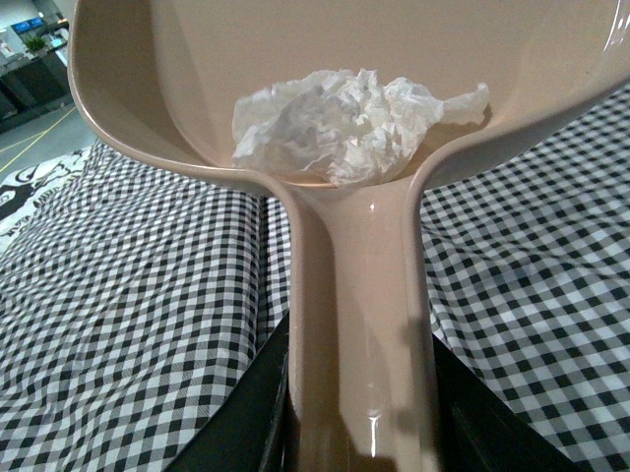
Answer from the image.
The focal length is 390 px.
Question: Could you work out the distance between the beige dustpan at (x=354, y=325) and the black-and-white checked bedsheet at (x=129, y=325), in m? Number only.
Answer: 0.429

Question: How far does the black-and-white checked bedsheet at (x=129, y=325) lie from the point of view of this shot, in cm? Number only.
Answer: 44.6

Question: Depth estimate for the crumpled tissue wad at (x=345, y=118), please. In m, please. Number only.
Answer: 0.139

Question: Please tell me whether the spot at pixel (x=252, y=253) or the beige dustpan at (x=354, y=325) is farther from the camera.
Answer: spot at pixel (x=252, y=253)

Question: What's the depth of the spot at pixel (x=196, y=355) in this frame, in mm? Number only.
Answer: 381

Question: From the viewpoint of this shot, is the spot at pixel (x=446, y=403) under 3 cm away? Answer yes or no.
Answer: no

